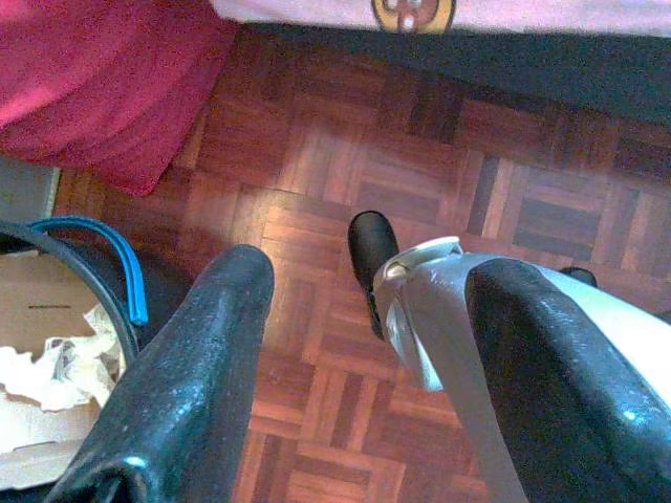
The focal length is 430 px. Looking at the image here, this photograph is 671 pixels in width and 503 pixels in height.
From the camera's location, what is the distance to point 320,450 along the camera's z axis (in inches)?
26.75

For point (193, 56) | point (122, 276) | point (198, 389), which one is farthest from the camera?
point (193, 56)

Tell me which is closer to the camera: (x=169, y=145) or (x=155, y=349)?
(x=155, y=349)

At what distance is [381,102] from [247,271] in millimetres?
615

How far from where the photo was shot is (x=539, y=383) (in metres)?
0.069

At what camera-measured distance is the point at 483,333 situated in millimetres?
95

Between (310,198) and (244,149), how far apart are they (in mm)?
128

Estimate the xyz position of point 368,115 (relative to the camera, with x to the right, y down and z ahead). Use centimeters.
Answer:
(5.3, -20.8, 64.9)

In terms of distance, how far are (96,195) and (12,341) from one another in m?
0.254

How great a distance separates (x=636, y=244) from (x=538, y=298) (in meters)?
0.727

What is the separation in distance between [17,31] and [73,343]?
36.0 cm

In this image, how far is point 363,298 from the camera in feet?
2.179

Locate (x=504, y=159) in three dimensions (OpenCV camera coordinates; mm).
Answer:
(266, -141, 651)

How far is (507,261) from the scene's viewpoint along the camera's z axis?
0.310 feet

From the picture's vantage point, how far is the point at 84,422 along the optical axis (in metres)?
0.531

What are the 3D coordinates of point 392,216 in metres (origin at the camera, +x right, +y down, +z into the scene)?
(0.091, -0.053, 0.657)

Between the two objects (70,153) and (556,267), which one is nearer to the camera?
(70,153)

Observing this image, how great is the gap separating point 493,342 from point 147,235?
2.175 feet

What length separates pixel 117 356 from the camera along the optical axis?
55.0 cm

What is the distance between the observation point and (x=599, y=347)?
0.211ft

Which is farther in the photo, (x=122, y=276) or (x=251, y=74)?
(x=251, y=74)

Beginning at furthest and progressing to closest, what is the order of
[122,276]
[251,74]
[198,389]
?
[251,74] → [122,276] → [198,389]

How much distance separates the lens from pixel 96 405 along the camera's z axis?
0.545 meters
